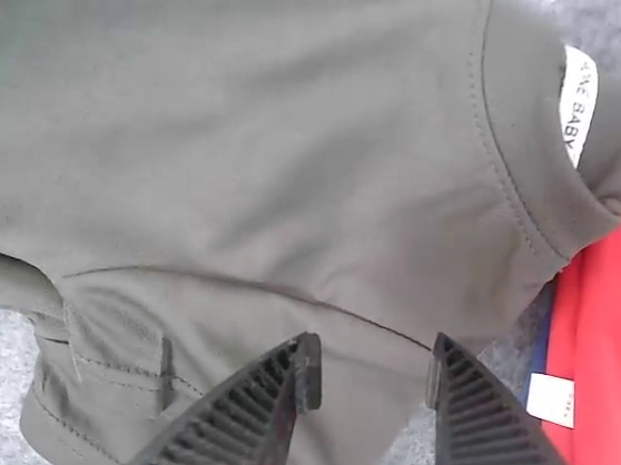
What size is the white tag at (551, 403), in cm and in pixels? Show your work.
Physical span ≈ 1.4 cm
Opposite edges: (549, 421), (556, 377)
Span in pixels = √((556 - 549)² + (421 - 377)²) = 45 px
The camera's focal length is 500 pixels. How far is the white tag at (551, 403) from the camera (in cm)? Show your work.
Depth = focal length × physical span / span in pixels = 500 × 1.4 / 45 = 15.6 cm
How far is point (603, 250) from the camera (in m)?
0.15
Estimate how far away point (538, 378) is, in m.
0.17
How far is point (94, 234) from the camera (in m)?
0.16
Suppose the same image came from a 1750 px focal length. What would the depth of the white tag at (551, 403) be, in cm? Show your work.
Depth = focal length × physical span / span in pixels = 1750 × 1.4 / 45 = 54.4 cm
